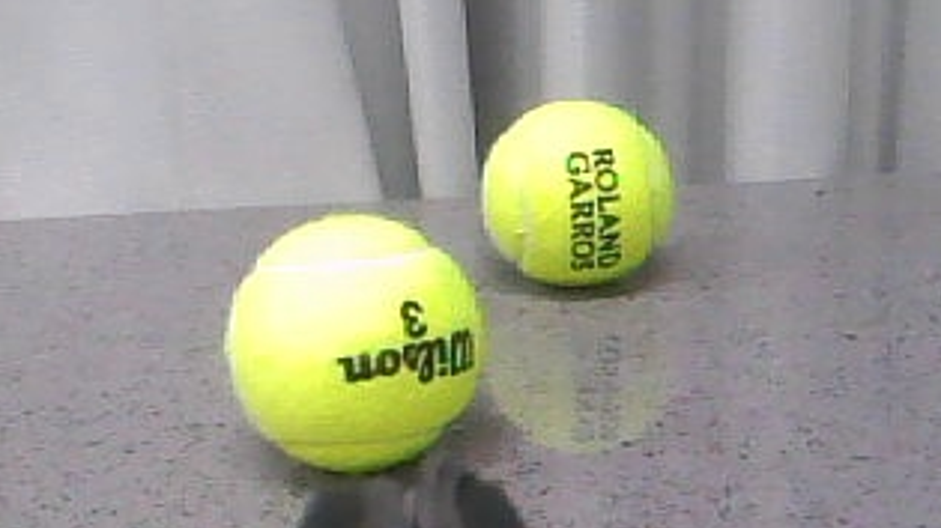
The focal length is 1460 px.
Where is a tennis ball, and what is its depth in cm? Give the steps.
Position in the image: (353, 335)
Edge pixels: (262, 432), (444, 251)
Span in the image = √((444 - 262)² + (432 - 251)²) = 257 px
Real span ≈ 6.8 cm
Depth = focal length × real span / span in the image = 1460 × 6.8 / 257 = 38.6 cm
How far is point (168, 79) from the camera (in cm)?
65.9
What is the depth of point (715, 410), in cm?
42.7
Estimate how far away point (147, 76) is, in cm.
65.9
